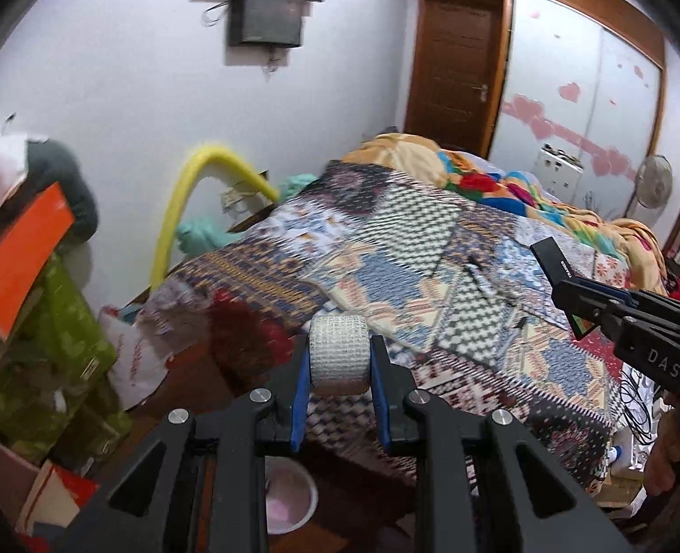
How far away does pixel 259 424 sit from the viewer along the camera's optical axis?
70mm

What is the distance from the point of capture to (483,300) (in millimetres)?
465

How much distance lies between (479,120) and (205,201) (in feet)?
8.52

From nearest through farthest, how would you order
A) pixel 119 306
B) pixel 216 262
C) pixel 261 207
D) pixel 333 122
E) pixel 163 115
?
1. pixel 216 262
2. pixel 163 115
3. pixel 119 306
4. pixel 261 207
5. pixel 333 122

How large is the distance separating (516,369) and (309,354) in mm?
399

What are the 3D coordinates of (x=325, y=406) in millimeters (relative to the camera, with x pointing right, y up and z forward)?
(-21, -192, 375)

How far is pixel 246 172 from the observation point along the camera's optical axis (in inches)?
45.50

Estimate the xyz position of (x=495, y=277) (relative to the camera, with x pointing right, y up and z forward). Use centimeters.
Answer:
(33.0, -0.3, 51.3)

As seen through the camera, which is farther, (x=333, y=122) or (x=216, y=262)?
(x=333, y=122)

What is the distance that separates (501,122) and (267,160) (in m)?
1.81

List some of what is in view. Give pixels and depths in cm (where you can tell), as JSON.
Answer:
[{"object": "patchwork bed cover", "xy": [408, 265], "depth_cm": 53.6}, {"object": "yellow foam tube", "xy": [184, 198], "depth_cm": 92.4}, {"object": "marker", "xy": [483, 283], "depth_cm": 49.3}, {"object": "pink liner", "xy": [289, 501], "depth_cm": 51.6}, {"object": "white gauze tape roll", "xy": [339, 355], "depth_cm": 10.8}, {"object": "orange box", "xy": [19, 265]}]

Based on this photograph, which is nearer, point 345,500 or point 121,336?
point 345,500

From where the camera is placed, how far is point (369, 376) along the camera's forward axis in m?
0.11

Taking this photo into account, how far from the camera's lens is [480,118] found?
214.6 cm

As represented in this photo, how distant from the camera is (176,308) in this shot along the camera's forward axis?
1.443 ft

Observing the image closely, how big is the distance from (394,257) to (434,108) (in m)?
2.64

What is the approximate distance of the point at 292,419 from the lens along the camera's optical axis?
0.07m

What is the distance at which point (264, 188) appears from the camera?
4.257ft
